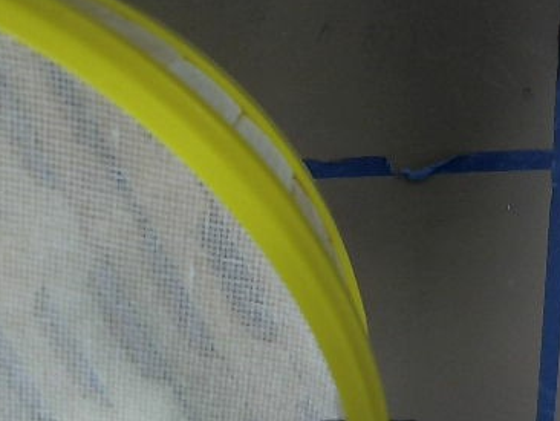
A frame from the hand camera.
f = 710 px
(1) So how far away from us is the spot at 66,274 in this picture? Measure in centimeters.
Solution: About 16.3cm.
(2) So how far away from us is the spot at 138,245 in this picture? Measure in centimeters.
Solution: About 15.7cm.
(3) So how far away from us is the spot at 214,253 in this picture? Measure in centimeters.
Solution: About 15.2cm.
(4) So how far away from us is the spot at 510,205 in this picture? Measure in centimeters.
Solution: About 34.4cm.
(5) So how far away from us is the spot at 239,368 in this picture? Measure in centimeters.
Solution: About 16.1cm.
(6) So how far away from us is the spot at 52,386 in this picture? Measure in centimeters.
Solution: About 17.5cm.
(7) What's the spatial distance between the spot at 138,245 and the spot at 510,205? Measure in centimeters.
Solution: Approximately 23.6cm.
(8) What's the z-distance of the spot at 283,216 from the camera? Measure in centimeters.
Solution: It's 11.3cm away.
